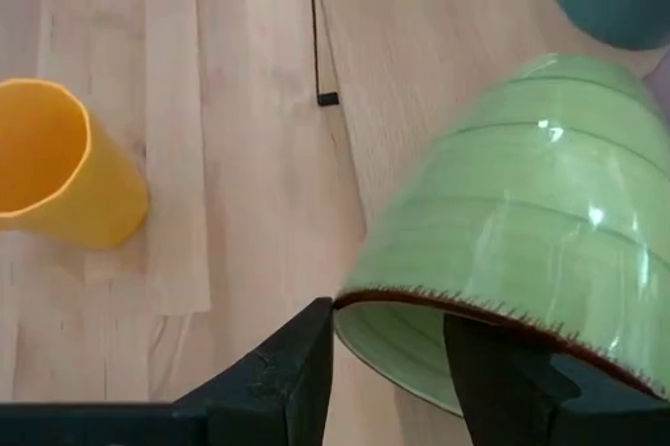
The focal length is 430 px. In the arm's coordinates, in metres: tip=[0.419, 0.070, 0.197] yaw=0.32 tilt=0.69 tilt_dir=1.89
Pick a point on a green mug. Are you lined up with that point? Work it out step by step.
Green mug: pixel (533, 236)
Going straight down, the gripper lands at: (395, 313)
Error right in the image ≈ 0.026 m
Error up in the image ≈ 0.010 m
Image right, in the arm's axes = (cos(yaw), sin(yaw)) = (cos(0.32), sin(0.32)) = (0.949, 0.315)
Image up, in the arm's axes = (-sin(yaw), cos(yaw)) = (-0.315, 0.949)
Move = error right × image right + error up × image up = 0.026 × (0.949, 0.315) + 0.010 × (-0.315, 0.949) = (0.022, 0.018) m
Goal = tip + move = (0.419, 0.070) + (0.022, 0.018) = (0.441, 0.088) m
Length of the move = √(0.022² + 0.018²) = 0.028 m
Lined up (within 0.02 m)? 0.028 ≥ 0.02, so no
